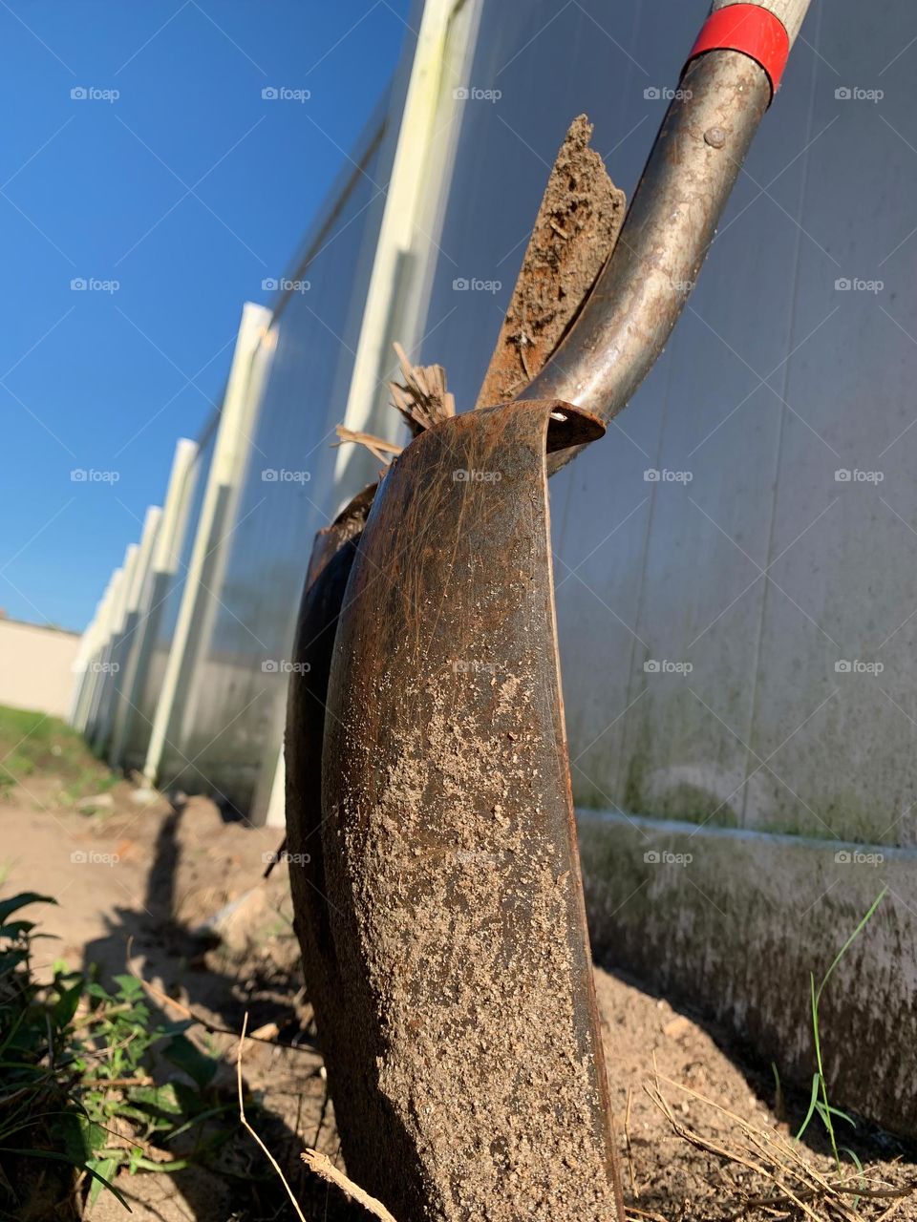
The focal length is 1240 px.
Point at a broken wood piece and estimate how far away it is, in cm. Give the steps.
Position in the image: (557, 264)
Endpoints: (505, 401), (590, 125)
Span in the image = sqrt((590 - 505)^2 + (401 - 125)^2) = 289 px
Actual span ≈ 11.7 cm
Depth = focal length * actual span / span in the image = 1240 * 11.7 / 289 = 50.2 cm
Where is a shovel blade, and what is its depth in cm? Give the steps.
Position in the image: (463, 847)
Endpoints: (451, 419), (470, 1213)
Span in the image = sqrt((470 - 451)^2 + (1213 - 419)^2) = 794 px
Actual span ≈ 24.0 cm
Depth = focal length * actual span / span in the image = 1240 * 24.0 / 794 = 37.5 cm
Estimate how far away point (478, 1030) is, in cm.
35.8
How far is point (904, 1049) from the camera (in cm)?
46.8
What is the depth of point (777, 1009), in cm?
54.1
